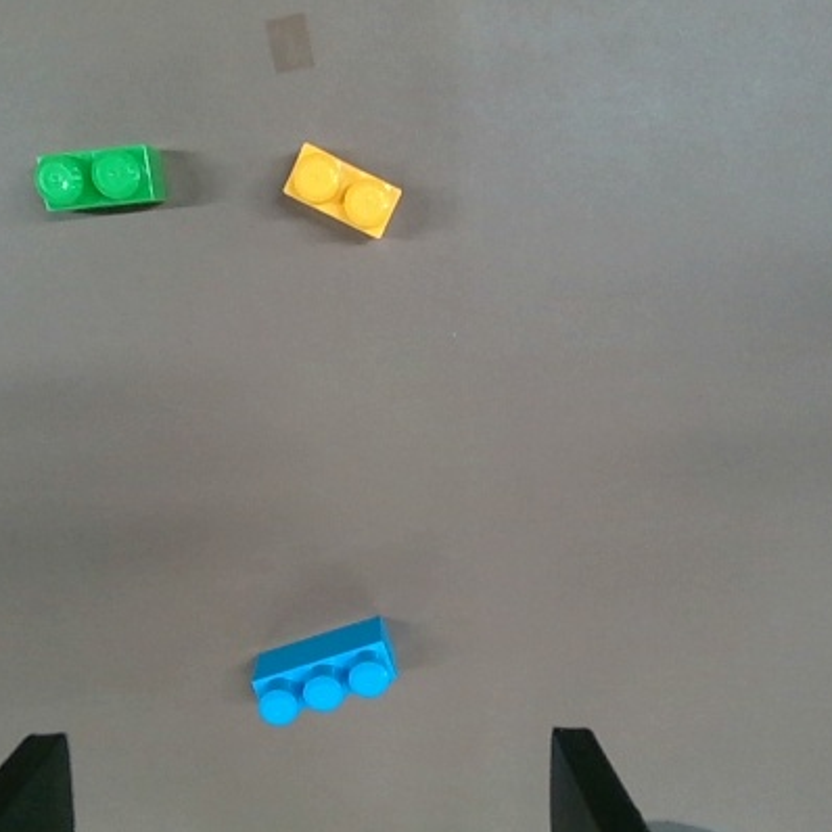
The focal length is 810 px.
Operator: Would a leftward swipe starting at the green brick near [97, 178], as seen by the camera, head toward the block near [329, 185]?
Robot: No
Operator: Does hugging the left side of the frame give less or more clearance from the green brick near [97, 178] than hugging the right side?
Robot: Less
